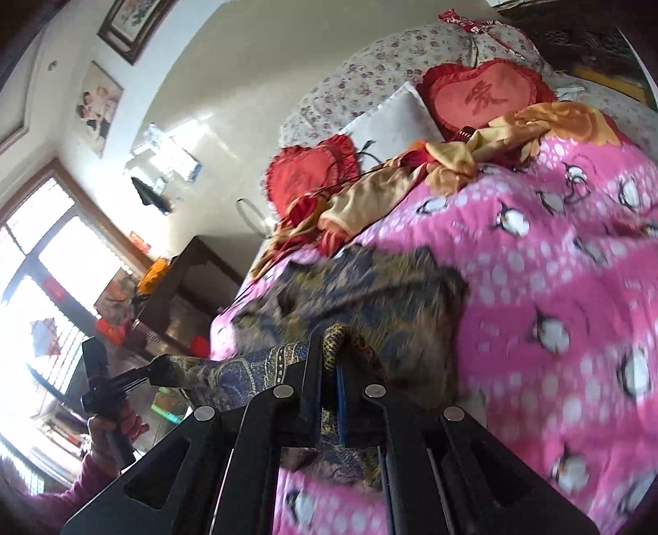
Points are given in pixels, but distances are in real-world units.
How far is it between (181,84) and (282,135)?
33.19 inches

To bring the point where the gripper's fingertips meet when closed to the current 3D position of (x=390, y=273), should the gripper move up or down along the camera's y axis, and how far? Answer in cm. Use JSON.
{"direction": "up", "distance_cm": 4.0}

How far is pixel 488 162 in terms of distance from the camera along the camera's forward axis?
34.0cm

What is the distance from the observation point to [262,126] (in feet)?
3.695

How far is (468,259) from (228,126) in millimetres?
1403

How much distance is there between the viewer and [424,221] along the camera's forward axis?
0.312m

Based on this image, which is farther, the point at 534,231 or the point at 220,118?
the point at 220,118

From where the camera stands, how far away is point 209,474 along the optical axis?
0.048 m

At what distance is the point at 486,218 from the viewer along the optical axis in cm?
25.1

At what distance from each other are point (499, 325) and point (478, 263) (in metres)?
0.074

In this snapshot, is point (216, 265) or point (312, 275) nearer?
point (312, 275)

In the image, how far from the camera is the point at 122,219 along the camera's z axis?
1.836 m

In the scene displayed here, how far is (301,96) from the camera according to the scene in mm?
963

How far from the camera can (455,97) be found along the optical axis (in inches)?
21.70

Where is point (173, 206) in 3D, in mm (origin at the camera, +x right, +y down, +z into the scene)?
(-1202, -543, 1638)

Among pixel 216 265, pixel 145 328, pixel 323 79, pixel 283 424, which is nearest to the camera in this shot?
pixel 283 424

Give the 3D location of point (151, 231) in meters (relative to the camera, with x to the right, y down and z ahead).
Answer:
(-1.618, -0.409, 1.873)

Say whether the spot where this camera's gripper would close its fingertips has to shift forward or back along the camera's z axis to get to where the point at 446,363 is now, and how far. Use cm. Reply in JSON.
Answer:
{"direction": "forward", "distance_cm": 6.0}

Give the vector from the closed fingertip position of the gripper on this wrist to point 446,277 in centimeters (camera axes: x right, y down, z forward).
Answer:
(10.4, -3.5, 8.3)

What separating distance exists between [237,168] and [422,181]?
1282 mm

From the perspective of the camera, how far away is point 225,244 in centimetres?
184.7

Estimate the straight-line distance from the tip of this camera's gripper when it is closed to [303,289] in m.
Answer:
0.284

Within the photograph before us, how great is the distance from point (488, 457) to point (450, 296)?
17.9 centimetres

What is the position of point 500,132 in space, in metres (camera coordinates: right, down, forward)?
(0.295, -0.248, 0.310)

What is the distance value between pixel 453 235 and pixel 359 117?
67.5 centimetres

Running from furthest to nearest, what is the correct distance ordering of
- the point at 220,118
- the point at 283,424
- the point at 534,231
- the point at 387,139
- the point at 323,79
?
the point at 220,118, the point at 323,79, the point at 387,139, the point at 534,231, the point at 283,424

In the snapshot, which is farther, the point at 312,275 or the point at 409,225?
the point at 312,275
